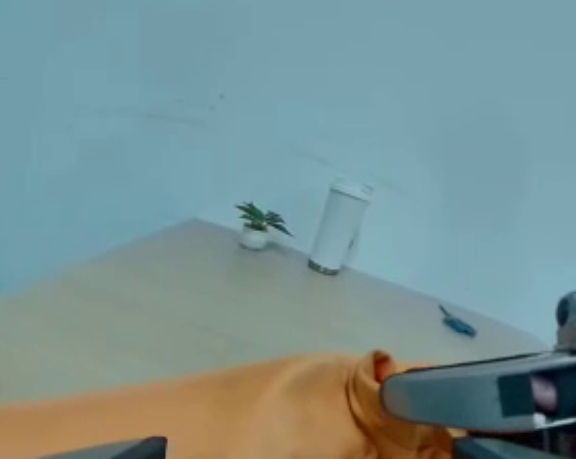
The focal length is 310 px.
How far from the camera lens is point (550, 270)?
66.8cm

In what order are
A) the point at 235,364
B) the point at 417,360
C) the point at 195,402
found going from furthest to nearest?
the point at 417,360 → the point at 235,364 → the point at 195,402

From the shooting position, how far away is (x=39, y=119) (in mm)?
737

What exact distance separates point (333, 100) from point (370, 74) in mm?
100

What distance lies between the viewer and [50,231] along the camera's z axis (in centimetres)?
79.3

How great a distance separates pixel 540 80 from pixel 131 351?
0.954m

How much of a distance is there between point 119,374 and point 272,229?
53.7 centimetres

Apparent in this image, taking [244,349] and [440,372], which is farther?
[244,349]

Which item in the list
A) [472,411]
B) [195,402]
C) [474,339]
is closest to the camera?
[472,411]

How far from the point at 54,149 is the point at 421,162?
93.7 centimetres

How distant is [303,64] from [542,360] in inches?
27.77

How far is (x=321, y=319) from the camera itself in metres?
0.406

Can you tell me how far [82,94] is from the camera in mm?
718

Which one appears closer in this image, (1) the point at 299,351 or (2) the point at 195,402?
(2) the point at 195,402

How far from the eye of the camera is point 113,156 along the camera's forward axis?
738 mm

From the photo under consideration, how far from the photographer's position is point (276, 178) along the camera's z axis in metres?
0.712

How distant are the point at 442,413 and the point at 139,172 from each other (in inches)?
31.25

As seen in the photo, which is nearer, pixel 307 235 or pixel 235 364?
pixel 235 364

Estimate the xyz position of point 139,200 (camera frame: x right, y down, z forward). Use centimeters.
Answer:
(-37.0, -8.0, 75.1)

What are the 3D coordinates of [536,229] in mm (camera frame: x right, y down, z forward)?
(629, -26, 660)

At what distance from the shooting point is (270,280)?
19.37 inches

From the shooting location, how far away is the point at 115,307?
0.938ft

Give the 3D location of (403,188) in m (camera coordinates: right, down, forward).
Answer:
(0.261, -0.099, 0.686)
